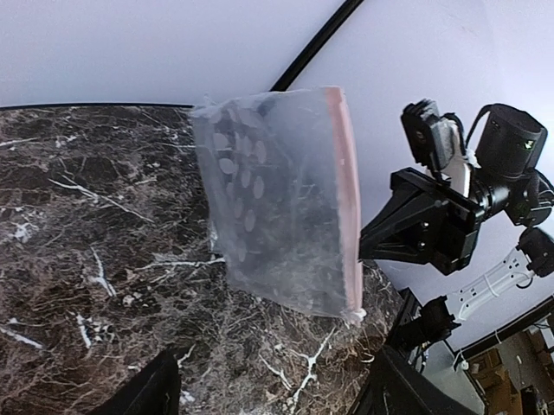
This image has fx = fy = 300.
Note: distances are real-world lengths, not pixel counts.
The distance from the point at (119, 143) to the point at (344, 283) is 17.2 in.
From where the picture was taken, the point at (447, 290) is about 29.1 in away.
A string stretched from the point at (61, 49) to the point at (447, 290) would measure 42.2 in.
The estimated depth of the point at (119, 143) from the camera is 18.4 in.
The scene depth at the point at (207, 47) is 23.2 in.
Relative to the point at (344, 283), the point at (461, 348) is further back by 18.8 in.
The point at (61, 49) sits 14.2 in from the camera.
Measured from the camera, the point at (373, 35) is 28.0 in away.
